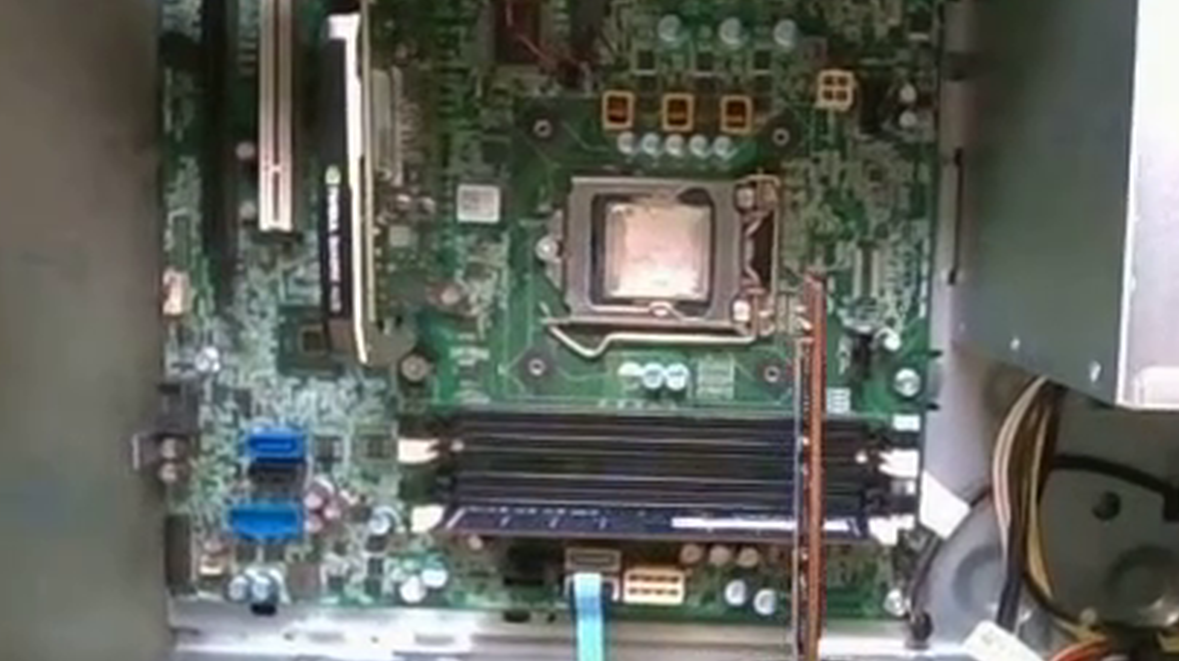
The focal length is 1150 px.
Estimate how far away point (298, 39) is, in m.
0.35
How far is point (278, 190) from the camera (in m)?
0.35
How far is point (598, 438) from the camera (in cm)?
36.6
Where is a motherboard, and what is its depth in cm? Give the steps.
Position in the image: (519, 158)
Edges: (165, 195), (936, 221)
Span in pixels = √((936 - 165)² + (221 - 195)²) = 771 px
Physical span ≈ 24.4 cm
Depth = focal length × physical span / span in pixels = 1150 × 24.4 / 771 = 36.4 cm
